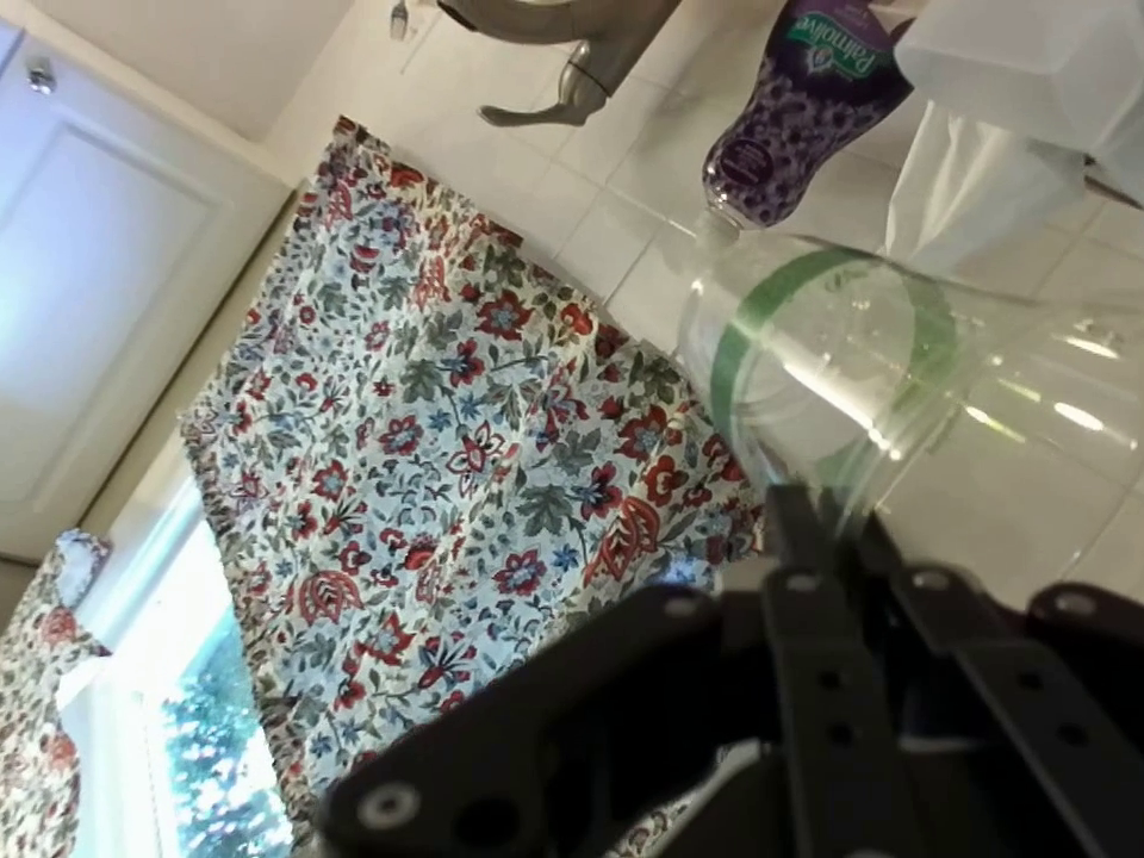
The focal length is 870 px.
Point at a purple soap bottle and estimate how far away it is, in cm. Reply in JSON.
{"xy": [799, 114], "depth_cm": 56.6}
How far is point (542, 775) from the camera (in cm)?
9.1
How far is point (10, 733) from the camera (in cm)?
128.3
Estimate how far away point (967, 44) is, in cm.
21.3
